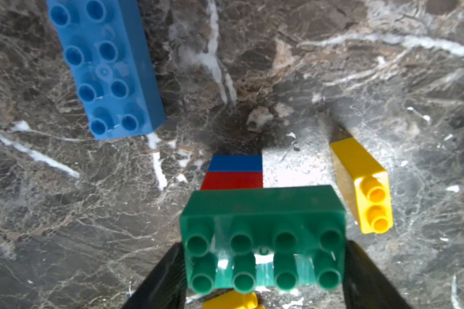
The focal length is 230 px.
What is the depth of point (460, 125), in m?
0.137
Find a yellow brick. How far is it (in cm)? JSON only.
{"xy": [362, 175], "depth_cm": 10.5}
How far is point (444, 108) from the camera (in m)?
0.134
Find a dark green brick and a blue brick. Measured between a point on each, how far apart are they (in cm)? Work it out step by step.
Dark green brick: at (262, 236), depth ≈ 8.3 cm
Blue brick: at (97, 22), depth ≈ 9.7 cm
Offset across the image ≈ 10.7 cm
Depth offset = 9.7 - 8.3 = 1.4 cm
Distance = √(offset across the image² + depth offset²) = √(10.7² + 1.4²) = 10.8 cm
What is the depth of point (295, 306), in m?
0.185
